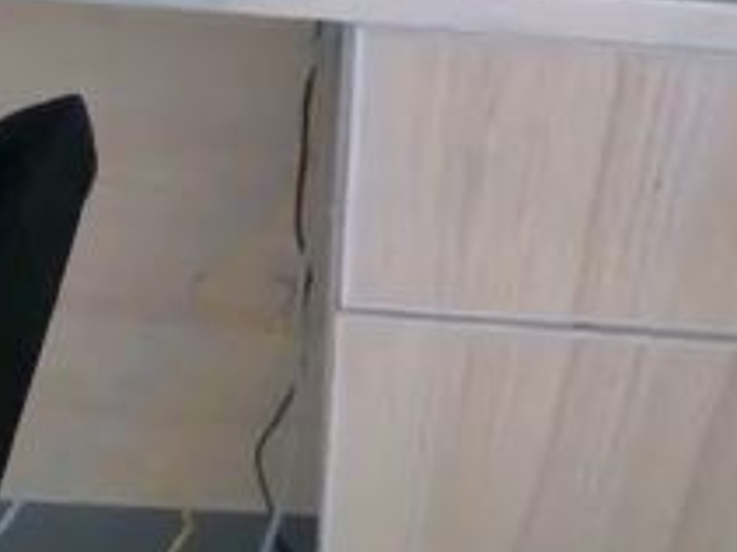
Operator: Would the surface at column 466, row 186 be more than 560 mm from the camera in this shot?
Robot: no
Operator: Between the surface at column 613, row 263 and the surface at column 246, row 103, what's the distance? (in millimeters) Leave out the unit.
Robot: 535
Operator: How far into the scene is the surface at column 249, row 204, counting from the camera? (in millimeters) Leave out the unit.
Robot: 965
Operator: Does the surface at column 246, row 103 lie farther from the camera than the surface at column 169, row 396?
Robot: no
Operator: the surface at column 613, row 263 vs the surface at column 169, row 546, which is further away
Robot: surface at column 169, row 546
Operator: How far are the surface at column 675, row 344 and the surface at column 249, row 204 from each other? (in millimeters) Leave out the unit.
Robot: 582
